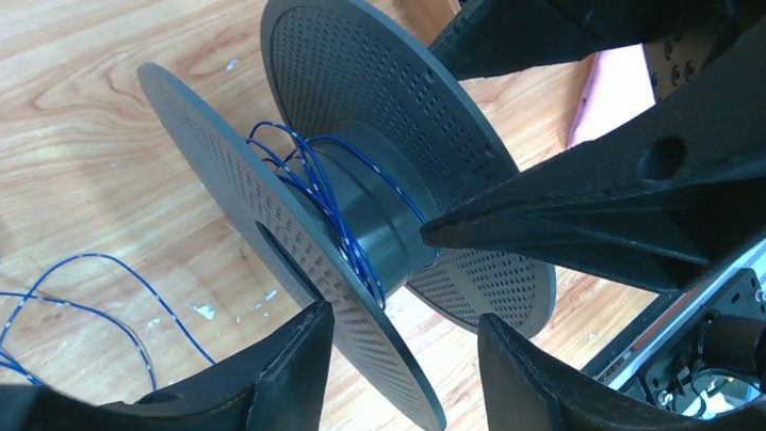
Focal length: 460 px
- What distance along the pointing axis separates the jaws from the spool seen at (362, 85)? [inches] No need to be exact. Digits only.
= 3
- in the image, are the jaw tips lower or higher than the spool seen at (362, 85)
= lower
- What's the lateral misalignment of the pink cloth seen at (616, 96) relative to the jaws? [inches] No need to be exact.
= 7 right
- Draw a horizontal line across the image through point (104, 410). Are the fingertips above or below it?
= above
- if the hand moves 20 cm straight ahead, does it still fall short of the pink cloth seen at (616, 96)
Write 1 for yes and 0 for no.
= 1
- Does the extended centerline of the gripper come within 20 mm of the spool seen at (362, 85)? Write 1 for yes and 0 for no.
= 0
